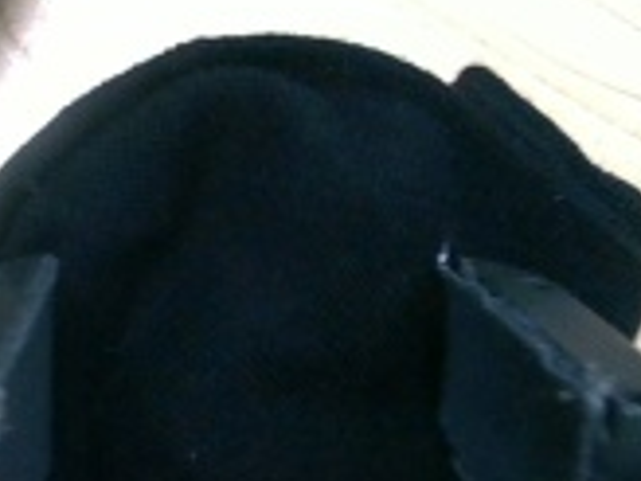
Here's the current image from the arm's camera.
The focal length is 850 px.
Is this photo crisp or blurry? It is rather blurry, with soft edges and little fine detail.
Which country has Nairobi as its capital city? Nairobi is the capital of Kenya.
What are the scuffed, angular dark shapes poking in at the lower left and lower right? They appear to be the fingers of the gripper that carries the camera.
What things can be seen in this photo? A dark piece of fabric on a pale surface can be seen, along with two worn gripper fingers at the lower edges.
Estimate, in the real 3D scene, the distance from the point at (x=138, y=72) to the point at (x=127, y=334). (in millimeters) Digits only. 33
